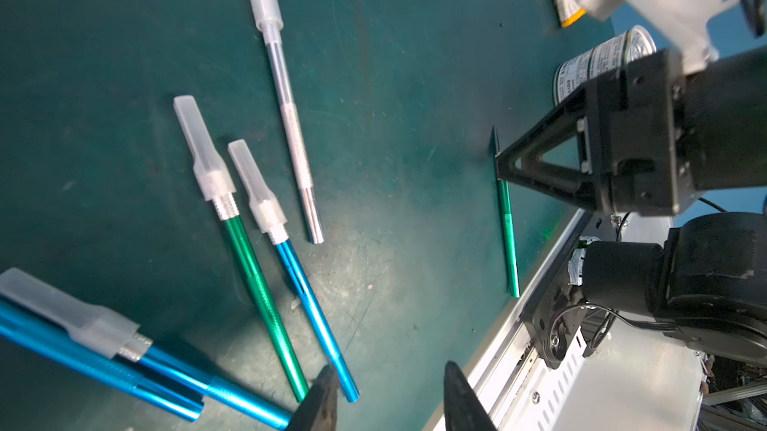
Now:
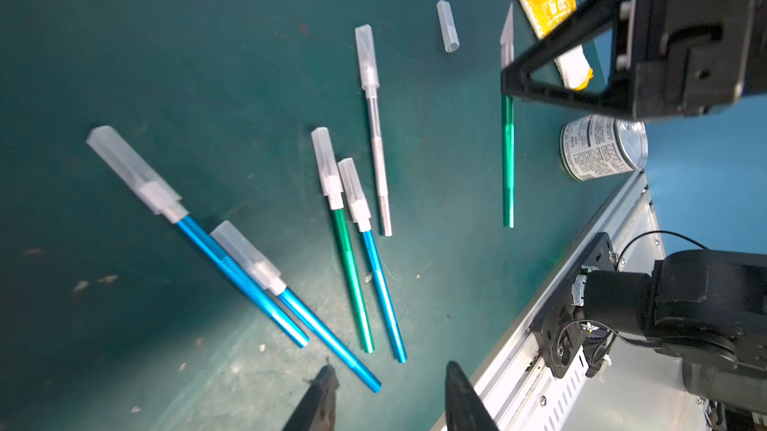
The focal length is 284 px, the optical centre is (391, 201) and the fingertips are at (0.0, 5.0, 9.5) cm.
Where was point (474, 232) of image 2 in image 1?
[445, 216]
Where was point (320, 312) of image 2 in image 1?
[222, 363]
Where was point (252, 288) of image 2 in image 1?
[90, 360]
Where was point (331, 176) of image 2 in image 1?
[210, 171]
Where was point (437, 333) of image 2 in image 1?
[402, 351]
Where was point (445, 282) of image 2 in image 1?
[410, 286]
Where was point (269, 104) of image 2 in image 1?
[88, 65]
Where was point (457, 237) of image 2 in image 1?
[422, 227]
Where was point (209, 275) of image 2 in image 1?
[4, 354]
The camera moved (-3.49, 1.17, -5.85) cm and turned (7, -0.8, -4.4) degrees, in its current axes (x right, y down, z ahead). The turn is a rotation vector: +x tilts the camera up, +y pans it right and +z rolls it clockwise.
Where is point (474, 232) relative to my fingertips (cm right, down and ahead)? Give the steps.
Match in image 1: (445, 216)
Lens distortion: small
Without the rotation = (445, 216) rotated by (-7, 0.8, 4.4) degrees = (447, 256)
Shift in x = 447 - 474 = -27 px
Pixels from centre = 447 - 391 = 56 px
Depth = (focal length · move right - pixels from centre · move ahead) / shift = (284 · (-3.49) - 56 · (-5.85)) / (-27) = (-991.16 - (-327.6)) / (-27) = -663.56 / (-27) = 24.6 cm
Right of the camera ≈ 7.2 cm
Down from the camera ≈ 2.5 cm
Offset = (right, down, depth) - fingertips = (7.2, 2.5, 24.6) - (0.0, 5.0, 9.5) = (7.2, -2.5, 15.1) cm
Would closing now pinch that exact spot? no
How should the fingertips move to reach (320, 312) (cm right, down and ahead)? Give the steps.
Match in image 1: (222, 363)
Lens distortion: small
Without the rotation = (222, 363) rotated by (-7, 0.8, 4.4) degrees = (200, 396)
Shift in x = 200 - 320 = -120 px
Pixels from centre = 200 - 391 = -191 px
Depth = (focal length · move right - pixels from centre · move ahead) / shift = (284 · (-3.49) - (-191) · (-5.85)) / (-120) = (-991.16 - 1117.35) / (-120) = -2108.51 / (-120) = 17.6 cm
Right of the camera ≈ -4.4 cm
Down from the camera ≈ 6.4 cm
Offset = (right, down, depth) - fingertips = (-4.4, 6.4, 17.6) - (0.0, 5.0, 9.5) = (-4.4, 1.4, 8.1) cm
Would closing now pinch that exact spot? no
